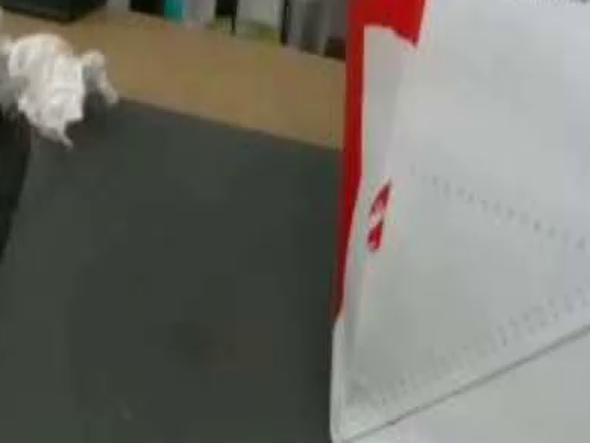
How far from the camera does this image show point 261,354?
0.359 metres

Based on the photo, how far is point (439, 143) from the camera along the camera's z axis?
0.907 ft

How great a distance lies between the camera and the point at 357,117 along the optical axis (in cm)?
31.7

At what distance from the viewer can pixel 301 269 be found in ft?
1.420

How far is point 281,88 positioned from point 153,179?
0.246 metres

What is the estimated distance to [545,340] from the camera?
0.877 feet

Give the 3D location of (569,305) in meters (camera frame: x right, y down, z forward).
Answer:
(0.095, 0.022, 0.261)

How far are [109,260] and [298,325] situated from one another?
106 millimetres

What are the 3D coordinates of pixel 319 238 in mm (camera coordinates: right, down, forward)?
(15, 7, 465)

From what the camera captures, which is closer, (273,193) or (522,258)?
(522,258)

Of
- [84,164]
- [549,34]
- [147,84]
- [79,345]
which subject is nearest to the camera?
[549,34]

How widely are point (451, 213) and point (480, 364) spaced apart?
0.044 m

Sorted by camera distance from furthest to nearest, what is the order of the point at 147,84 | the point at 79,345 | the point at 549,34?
the point at 147,84, the point at 79,345, the point at 549,34

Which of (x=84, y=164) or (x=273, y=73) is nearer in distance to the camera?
(x=84, y=164)

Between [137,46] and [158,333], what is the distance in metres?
0.431

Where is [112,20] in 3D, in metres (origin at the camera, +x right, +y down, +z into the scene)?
(-0.201, -0.167, 0.799)

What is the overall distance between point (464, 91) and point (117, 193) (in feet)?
0.862

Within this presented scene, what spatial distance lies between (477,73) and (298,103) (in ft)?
1.388

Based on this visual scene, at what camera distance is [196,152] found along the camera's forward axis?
54.1 centimetres

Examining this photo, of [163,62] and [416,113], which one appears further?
[163,62]

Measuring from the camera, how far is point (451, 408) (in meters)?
0.288

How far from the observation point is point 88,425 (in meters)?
0.302

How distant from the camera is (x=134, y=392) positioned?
321mm
